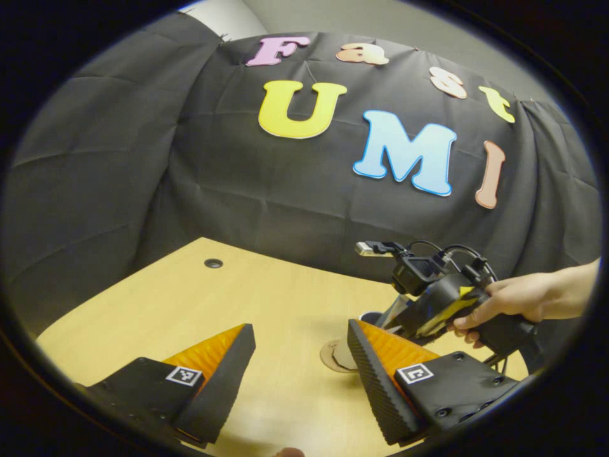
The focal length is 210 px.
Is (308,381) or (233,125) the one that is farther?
(233,125)

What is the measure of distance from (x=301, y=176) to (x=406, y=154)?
46.5 cm

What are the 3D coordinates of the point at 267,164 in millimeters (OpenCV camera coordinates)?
(-156, -308, 812)

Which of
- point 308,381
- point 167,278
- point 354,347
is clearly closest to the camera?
point 354,347

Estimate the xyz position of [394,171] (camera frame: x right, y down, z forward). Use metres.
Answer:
(0.370, -0.267, 0.749)

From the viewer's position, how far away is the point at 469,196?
700 millimetres

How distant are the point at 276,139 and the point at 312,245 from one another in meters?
0.543

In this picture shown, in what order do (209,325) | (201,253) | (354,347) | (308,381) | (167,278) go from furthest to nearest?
1. (201,253)
2. (167,278)
3. (209,325)
4. (308,381)
5. (354,347)

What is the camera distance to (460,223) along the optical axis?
72.8cm

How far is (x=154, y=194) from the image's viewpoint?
0.857 m

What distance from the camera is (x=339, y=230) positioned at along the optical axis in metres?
0.813

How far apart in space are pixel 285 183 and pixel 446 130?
822mm

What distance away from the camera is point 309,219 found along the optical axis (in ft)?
2.699

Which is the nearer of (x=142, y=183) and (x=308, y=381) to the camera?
(x=308, y=381)

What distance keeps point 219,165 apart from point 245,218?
1.017ft

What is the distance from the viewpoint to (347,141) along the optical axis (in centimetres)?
76.1

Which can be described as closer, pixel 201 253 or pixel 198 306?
pixel 198 306

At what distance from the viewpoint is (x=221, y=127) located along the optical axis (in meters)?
0.813

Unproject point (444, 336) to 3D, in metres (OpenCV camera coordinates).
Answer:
(0.448, 0.384, 0.440)

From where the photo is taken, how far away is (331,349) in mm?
362

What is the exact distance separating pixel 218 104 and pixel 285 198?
697mm

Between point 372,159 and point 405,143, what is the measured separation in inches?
7.21

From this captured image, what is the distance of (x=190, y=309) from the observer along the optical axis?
38.8 cm
